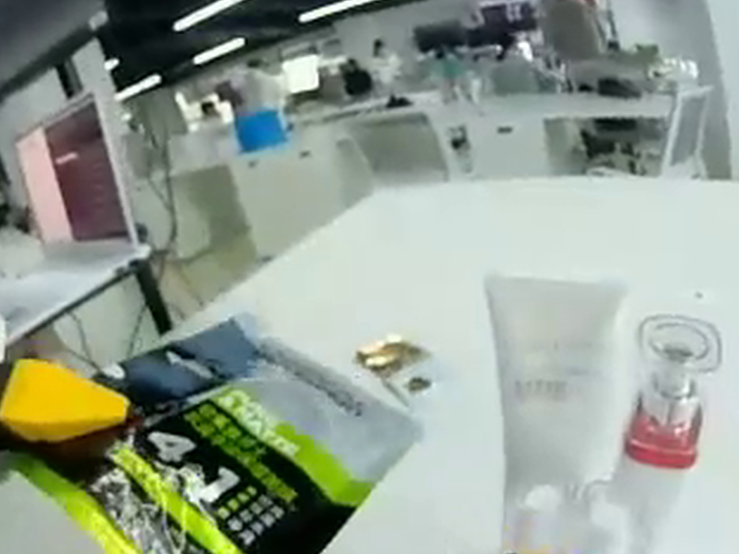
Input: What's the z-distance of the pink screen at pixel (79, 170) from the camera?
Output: Measured from the camera, the pink screen at pixel (79, 170) is 65.6 cm away.
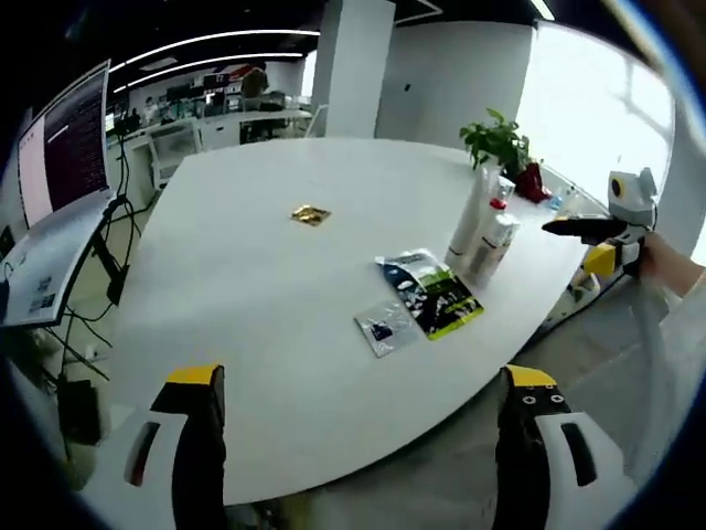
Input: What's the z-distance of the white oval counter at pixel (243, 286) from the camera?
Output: Measured from the camera, the white oval counter at pixel (243, 286) is 30.0 cm away.
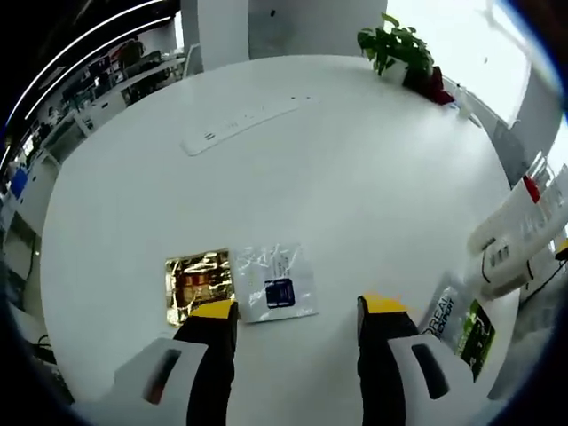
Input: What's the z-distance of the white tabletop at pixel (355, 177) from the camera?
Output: Measured from the camera, the white tabletop at pixel (355, 177) is 21.3 cm away.
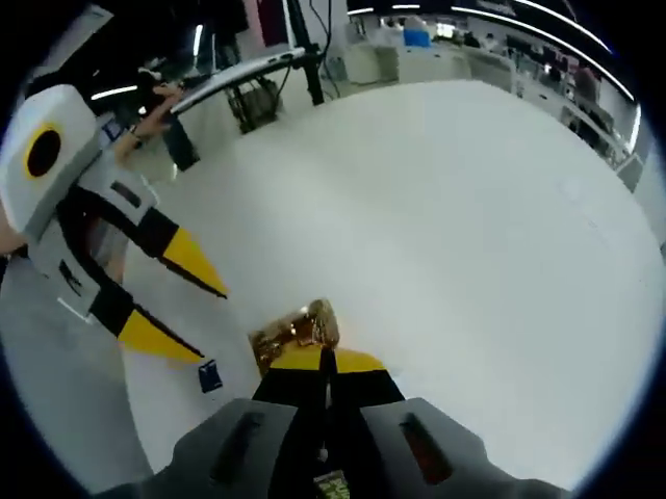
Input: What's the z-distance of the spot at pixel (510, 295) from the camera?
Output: Measured from the camera, the spot at pixel (510, 295) is 12.5 cm away.
